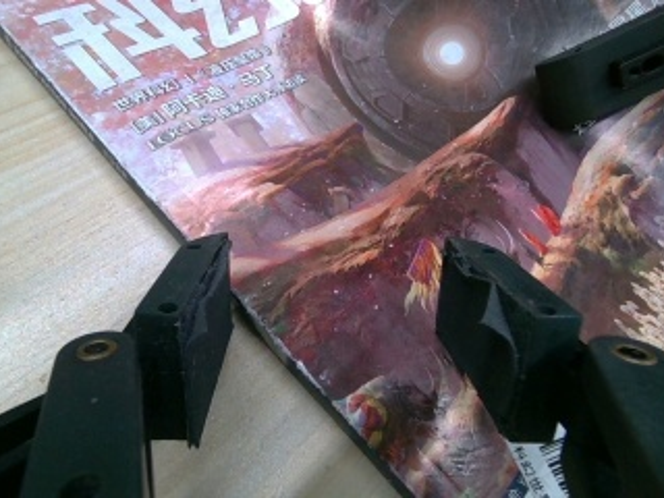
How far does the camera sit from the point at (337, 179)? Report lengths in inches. 5.0
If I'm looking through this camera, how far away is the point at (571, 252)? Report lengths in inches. 5.0
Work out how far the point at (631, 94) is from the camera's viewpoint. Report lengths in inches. 6.2
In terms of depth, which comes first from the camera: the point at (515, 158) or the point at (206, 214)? point at (206, 214)
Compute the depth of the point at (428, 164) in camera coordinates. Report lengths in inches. 5.4
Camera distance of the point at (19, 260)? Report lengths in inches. 4.0
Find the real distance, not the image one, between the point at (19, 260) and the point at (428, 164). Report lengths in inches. 4.4
